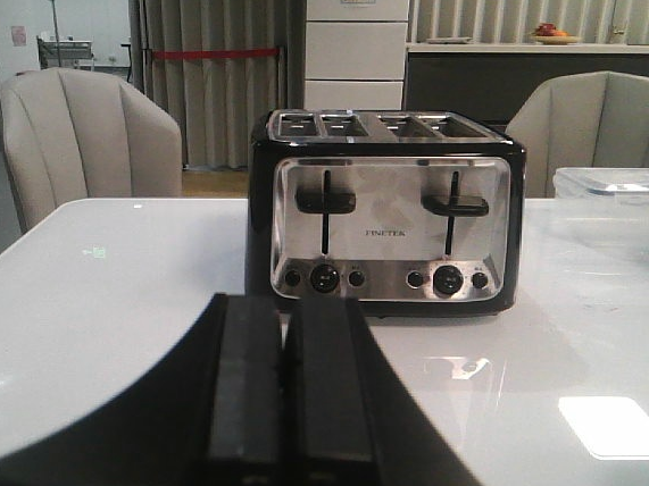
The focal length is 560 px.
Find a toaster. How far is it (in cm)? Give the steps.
Location: (390, 211)
Edges: (249, 207), (521, 217)
Size in pixels = √((521 − 249)² + (217 − 207)²) = 272 px
Real size ≈ 24.7 cm
Depth = focal length × real size / size in pixels = 560 × 24.7 / 272 = 50.9 cm
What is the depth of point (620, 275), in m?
0.652
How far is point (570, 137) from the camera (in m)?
1.653
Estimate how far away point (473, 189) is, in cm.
50.0
